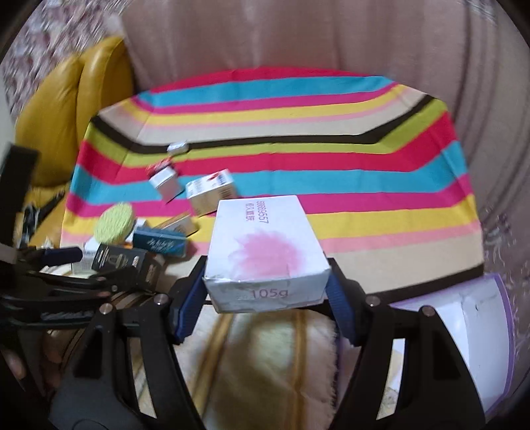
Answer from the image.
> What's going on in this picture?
A black gripper holds a white box with a pink blotch over a surface covered in colourful stripes, with several small items scattered to the left.
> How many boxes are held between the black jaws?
One
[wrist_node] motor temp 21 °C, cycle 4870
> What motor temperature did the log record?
21 °C
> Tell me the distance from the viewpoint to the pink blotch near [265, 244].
Roughly 116mm.
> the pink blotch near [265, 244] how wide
Roughly 38mm.
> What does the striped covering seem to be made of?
Fabric
